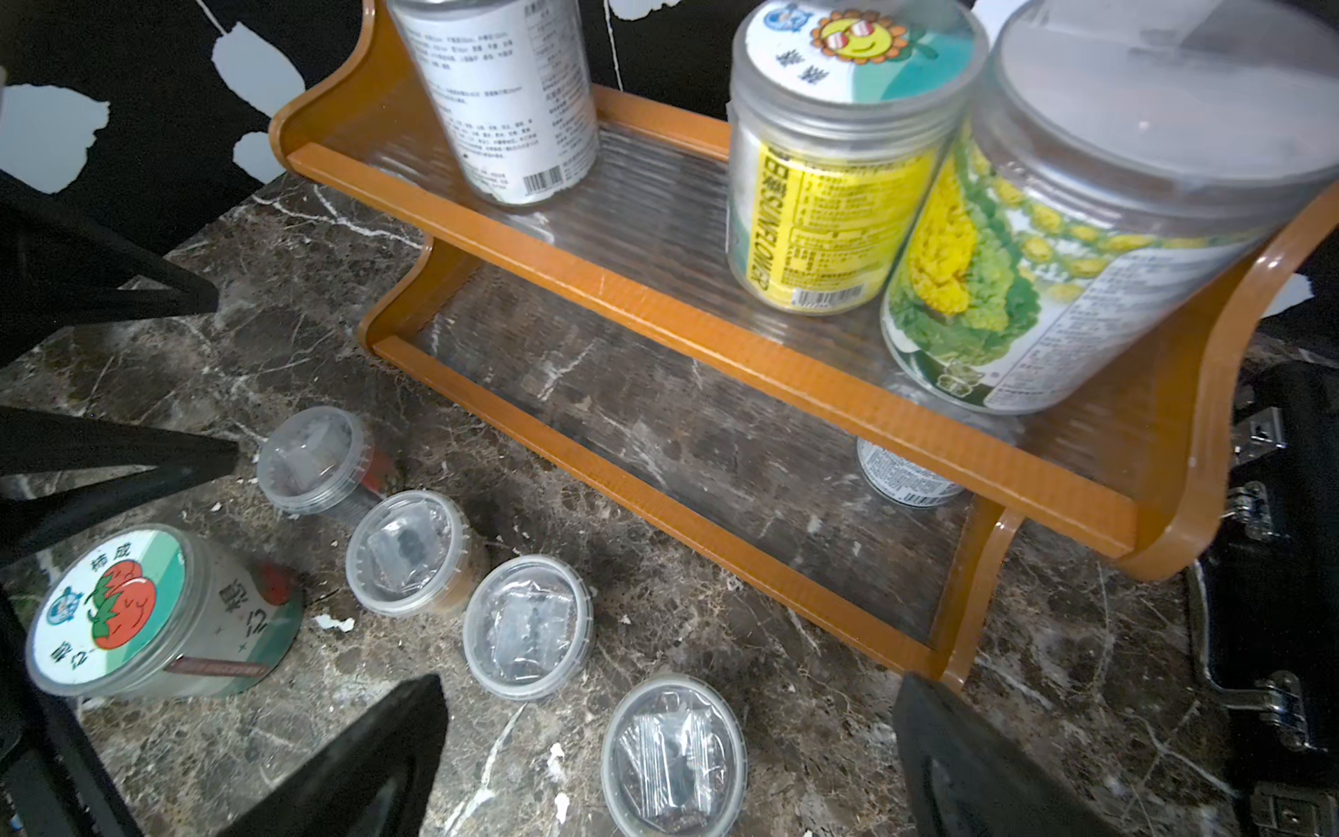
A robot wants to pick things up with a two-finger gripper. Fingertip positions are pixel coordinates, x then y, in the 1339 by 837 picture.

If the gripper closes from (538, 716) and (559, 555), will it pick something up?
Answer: Yes

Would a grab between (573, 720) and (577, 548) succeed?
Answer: Yes

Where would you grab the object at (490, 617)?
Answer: [[511, 717], [575, 555]]

